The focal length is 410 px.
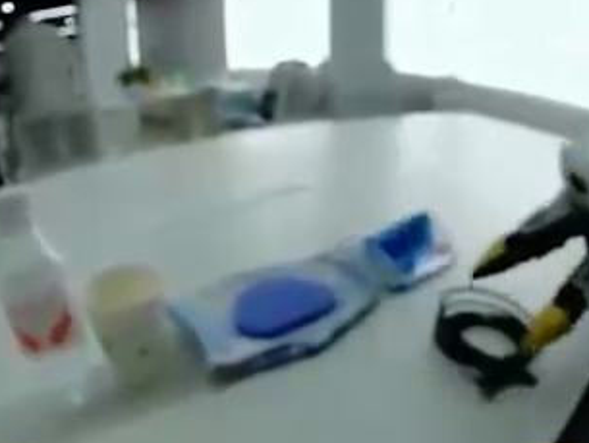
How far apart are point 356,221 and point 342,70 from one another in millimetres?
1477

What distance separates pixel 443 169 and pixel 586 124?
1.798m

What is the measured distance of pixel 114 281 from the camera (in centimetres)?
31.1

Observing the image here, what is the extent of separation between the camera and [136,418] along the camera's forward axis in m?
0.268

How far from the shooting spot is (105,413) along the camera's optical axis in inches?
10.64

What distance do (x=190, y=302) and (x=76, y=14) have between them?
5974 mm

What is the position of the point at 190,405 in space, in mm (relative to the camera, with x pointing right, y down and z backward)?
(-80, 139, -285)

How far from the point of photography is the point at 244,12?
428.1cm

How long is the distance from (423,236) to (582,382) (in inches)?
10.99

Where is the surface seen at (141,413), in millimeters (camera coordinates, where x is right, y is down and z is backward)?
(-117, 144, -274)

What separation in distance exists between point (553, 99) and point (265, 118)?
6.392ft

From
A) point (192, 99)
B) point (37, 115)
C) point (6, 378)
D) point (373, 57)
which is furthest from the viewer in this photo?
point (192, 99)

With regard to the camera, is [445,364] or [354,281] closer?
[445,364]

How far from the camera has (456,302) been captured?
16.55 inches

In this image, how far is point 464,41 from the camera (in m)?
2.483

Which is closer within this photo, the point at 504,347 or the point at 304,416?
the point at 304,416

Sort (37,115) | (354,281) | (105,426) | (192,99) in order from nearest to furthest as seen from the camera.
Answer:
(105,426) < (354,281) < (37,115) < (192,99)

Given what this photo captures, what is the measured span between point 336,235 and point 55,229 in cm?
47.1

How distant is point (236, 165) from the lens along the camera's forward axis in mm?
941

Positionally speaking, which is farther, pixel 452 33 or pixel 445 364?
pixel 452 33

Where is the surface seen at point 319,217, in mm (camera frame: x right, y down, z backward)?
(39, -6, -640)

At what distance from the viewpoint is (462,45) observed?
2.501 metres

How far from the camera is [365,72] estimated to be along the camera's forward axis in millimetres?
1973
